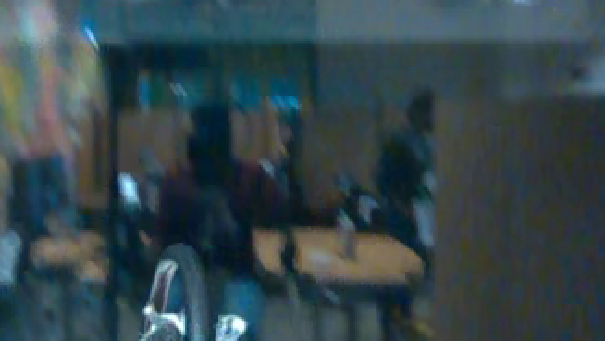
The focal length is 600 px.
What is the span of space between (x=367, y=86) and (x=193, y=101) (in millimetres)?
218

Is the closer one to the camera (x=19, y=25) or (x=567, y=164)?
(x=19, y=25)

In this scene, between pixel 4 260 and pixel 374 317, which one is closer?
pixel 4 260

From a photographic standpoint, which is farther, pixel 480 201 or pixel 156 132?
pixel 480 201

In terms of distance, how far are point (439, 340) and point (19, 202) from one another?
0.567 m

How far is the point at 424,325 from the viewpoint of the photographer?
81.2 cm

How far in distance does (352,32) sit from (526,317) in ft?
1.379

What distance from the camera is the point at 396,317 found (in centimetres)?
80.7

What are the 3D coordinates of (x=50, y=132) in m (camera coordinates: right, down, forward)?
(-0.319, -0.048, 0.721)

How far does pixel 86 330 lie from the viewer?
745 millimetres

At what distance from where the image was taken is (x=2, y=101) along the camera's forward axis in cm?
70.9

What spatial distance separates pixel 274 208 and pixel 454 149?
23.4 cm

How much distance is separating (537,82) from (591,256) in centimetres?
22.4

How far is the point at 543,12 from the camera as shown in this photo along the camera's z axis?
790 mm

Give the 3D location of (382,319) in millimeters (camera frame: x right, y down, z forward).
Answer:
(98, 191, 805)

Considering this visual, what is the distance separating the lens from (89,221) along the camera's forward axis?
0.736 meters

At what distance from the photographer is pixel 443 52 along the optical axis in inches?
30.81

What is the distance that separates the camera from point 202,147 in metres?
0.753

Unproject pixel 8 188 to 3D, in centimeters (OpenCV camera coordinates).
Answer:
(-37.4, 2.3, 71.5)

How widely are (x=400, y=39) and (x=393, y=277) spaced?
0.979 ft

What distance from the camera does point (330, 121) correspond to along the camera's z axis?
77.4cm
